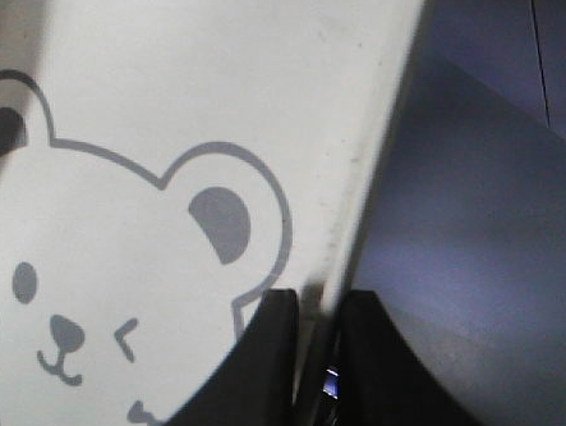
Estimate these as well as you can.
Input: Is point <217, 314> more in the foreground than point <10, 358>? Write 1 for yes and 0 for no.
Output: 1
Input: what is distance of point <268, 187> to the camera
Answer in centimetres.
Output: About 12.9cm
Input: how far away is point <286, 4> from the camera in this shot
Answer in centimetres.
Output: About 12.6cm
Input: Can you estimate how far point <297, 137> is from point <280, 154>, in centimetres?
Output: About 0.5cm
Input: What's the z-distance of point <280, 154> from the camera, in centimetres?
Output: About 12.7cm
Input: Quick one: depth of point <184, 234>, in centimetres?
Output: About 13.8cm
